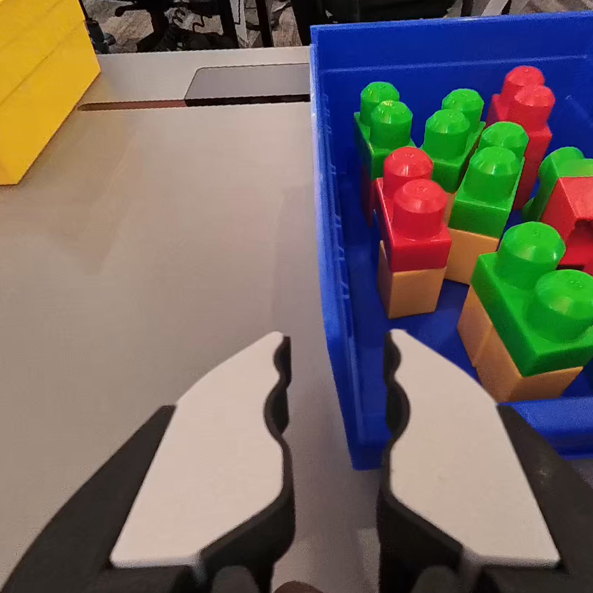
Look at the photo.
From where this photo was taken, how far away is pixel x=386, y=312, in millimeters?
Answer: 242 millimeters.
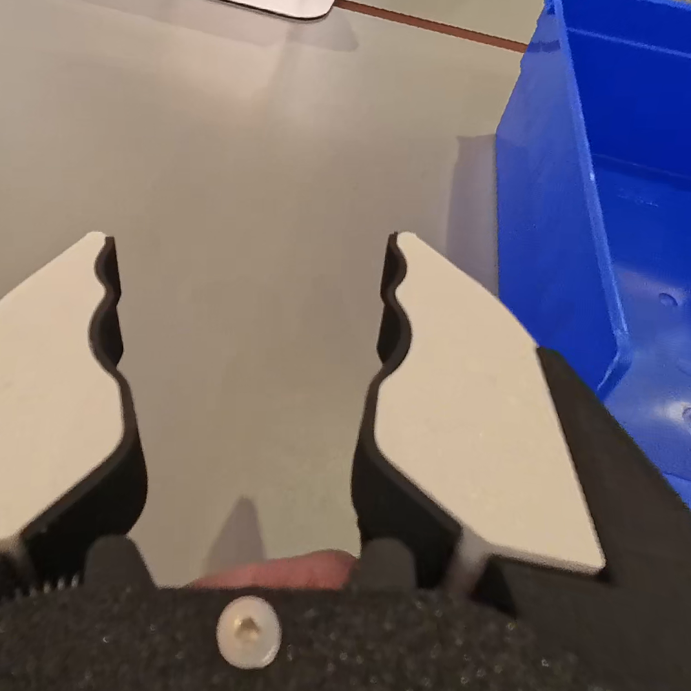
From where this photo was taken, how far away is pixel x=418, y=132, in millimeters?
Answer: 373 millimeters.
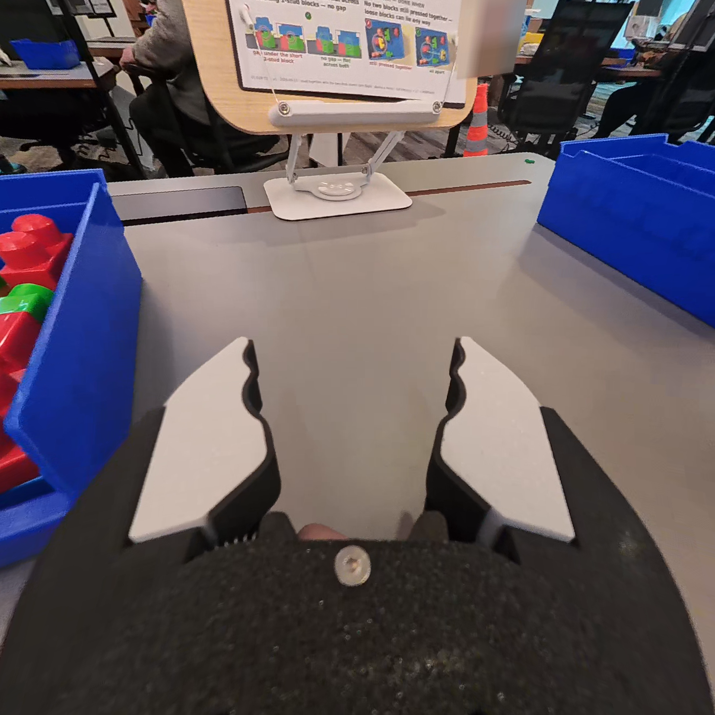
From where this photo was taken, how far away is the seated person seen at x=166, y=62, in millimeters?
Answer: 1184 millimeters.
